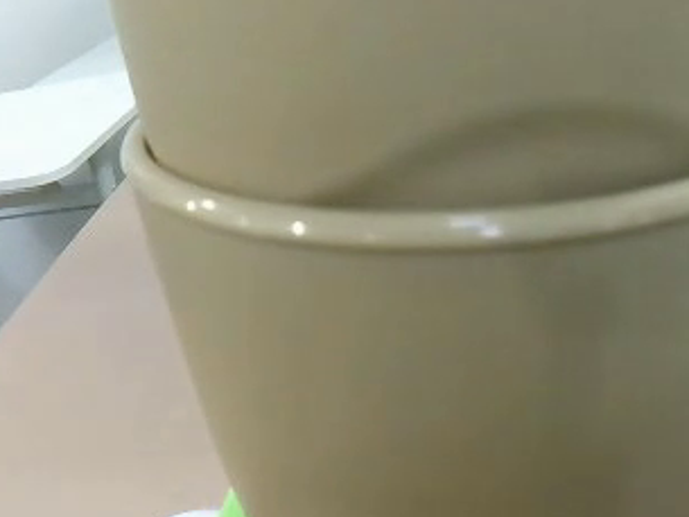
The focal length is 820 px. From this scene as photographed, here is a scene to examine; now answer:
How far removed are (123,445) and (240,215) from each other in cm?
46.3

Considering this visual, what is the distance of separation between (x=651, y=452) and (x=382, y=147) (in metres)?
0.038

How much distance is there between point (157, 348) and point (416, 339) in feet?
1.811

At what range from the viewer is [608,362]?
0.064m

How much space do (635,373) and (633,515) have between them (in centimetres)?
1.9

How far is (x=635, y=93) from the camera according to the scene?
0.055 metres

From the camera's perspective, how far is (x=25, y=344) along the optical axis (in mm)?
628

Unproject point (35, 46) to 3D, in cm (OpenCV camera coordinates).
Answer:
(-103.1, -67.5, 251.1)

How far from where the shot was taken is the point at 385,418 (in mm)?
70

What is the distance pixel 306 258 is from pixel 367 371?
0.44 inches

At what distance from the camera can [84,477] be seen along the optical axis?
0.470 m

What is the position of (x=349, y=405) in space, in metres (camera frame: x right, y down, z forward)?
(0.000, 0.013, 0.070)

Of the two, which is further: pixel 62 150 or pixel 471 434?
pixel 62 150

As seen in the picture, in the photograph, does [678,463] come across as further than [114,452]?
No

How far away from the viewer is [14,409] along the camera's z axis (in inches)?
21.51

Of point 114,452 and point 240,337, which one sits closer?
point 240,337

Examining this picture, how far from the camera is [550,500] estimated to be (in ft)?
0.236

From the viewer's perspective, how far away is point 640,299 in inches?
2.40

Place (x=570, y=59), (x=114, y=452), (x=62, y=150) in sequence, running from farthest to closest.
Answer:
(x=62, y=150)
(x=114, y=452)
(x=570, y=59)

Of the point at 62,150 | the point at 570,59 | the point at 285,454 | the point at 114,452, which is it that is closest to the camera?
the point at 570,59

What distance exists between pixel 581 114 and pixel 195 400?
1.632 feet

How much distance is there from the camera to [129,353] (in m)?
0.592

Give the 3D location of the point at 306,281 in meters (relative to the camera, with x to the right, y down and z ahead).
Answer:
(-0.003, 0.002, 0.065)
